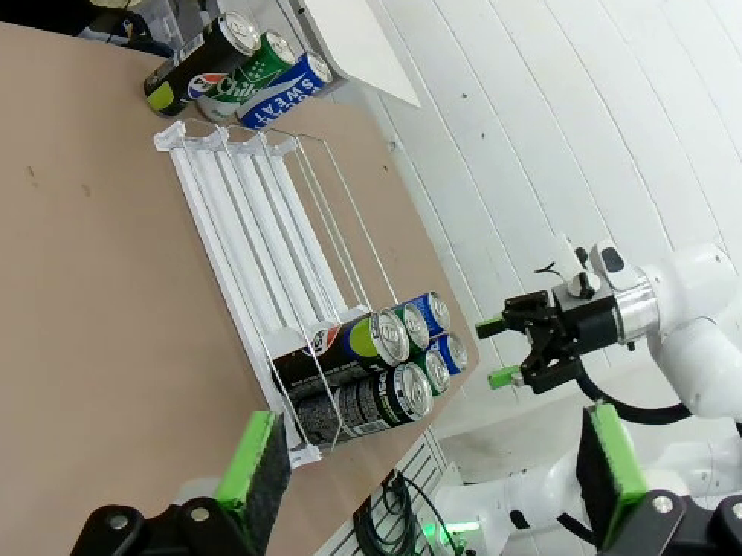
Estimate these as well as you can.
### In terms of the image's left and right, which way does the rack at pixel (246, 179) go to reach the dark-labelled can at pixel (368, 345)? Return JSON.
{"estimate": "right"}

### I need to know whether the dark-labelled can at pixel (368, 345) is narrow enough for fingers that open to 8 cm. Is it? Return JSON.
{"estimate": true}

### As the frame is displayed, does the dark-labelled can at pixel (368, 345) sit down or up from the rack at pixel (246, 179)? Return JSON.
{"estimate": "down"}

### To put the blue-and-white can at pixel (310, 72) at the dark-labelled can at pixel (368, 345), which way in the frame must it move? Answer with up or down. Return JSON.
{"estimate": "down"}

